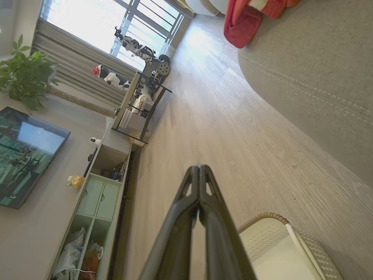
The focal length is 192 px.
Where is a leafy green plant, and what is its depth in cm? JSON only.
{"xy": [23, 78], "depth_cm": 288.4}
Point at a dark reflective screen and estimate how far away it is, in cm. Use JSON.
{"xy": [7, 155], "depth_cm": 195.7}
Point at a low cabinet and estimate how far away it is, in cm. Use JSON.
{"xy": [100, 198], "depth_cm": 174.4}
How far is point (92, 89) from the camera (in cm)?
353.5
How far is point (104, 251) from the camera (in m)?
1.50
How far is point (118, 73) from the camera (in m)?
3.49
